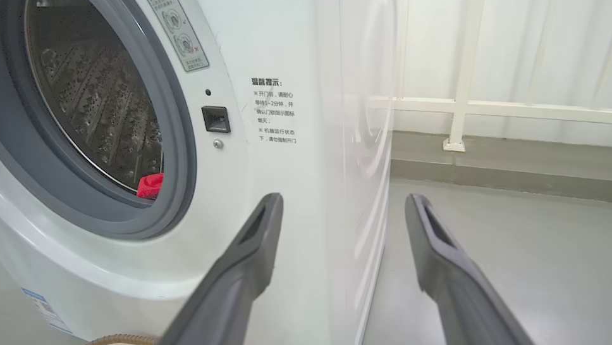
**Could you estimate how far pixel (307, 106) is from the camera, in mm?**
205

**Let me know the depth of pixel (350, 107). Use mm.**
268

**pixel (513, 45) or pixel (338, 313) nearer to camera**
pixel (338, 313)

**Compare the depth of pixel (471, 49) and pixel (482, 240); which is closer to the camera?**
pixel (482, 240)

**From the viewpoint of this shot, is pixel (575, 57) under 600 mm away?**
no

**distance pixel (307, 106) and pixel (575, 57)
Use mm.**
1116

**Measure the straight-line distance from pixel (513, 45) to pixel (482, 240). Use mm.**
654

